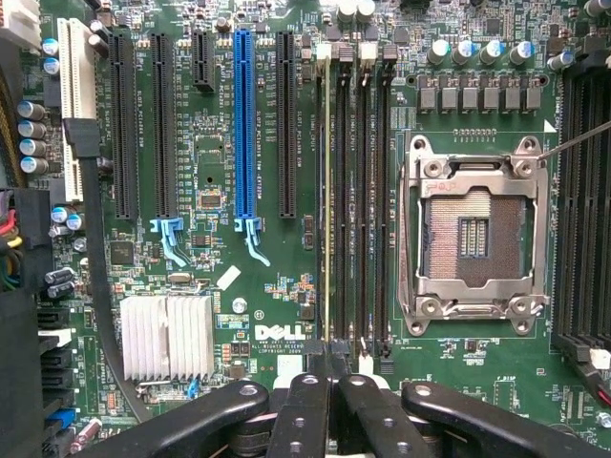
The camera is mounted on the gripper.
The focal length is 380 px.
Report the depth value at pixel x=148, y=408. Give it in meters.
0.201
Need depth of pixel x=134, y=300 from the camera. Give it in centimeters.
19.1
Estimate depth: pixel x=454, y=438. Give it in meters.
0.093
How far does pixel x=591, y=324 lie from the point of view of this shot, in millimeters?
198
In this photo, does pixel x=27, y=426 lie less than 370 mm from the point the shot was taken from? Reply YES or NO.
YES
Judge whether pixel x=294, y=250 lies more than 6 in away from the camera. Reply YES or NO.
YES
